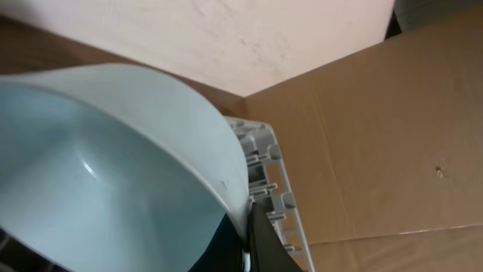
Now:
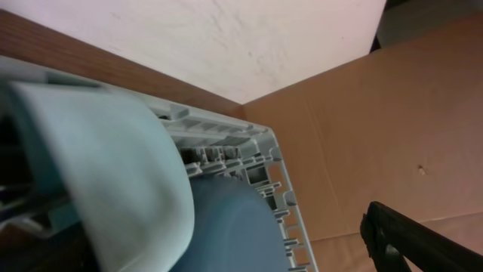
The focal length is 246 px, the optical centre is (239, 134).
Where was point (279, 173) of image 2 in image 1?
[277, 173]
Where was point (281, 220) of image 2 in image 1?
[278, 223]
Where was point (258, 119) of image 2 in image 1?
[258, 113]
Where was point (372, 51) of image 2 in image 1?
[387, 38]
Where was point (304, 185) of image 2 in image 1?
[308, 184]
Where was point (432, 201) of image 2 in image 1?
[450, 207]
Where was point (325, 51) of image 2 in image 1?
[332, 38]
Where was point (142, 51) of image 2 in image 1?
[116, 40]
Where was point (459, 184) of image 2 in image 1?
out of view
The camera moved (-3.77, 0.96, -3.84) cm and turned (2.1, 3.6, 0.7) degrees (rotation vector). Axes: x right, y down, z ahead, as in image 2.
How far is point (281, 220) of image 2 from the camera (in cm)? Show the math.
Same point in image 1: (278, 223)
Lens distortion: small
With the camera's turn undone = (278, 223) rotated by (-2.1, -3.6, -0.7) degrees = (264, 232)
Disparity in x = 264 - 281 = -17 px
Pixels from centre = 264 - 239 = 25 px
Depth = (focal length * move right - pixels from centre * move ahead) / disparity = (246 * (-3.77) - 25 * (-3.84)) / (-17) = (-927.42 - (-96)) / (-17) = -831.42 / (-17) = 48.9 cm
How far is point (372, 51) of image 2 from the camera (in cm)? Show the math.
Same point in image 1: (387, 38)
Lens distortion: small
With the camera's turn undone = (387, 38) rotated by (-2.1, -3.6, -0.7) degrees = (364, 50)
Disparity in x = 364 - 372 = -8 px, too small to triangulate
Depth by eye: about 58.3 cm
